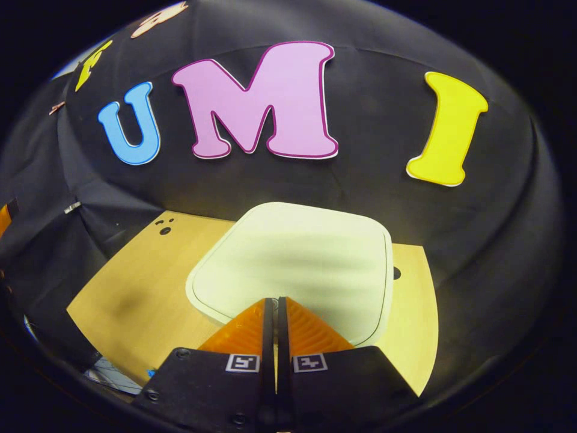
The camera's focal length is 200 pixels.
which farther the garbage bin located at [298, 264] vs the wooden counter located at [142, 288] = wooden counter
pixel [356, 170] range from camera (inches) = 14.8
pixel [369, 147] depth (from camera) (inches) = 13.0
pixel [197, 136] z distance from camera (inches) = 15.6
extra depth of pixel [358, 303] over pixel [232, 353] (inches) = 3.3
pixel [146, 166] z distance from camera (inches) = 20.3
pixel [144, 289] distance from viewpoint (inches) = 16.6
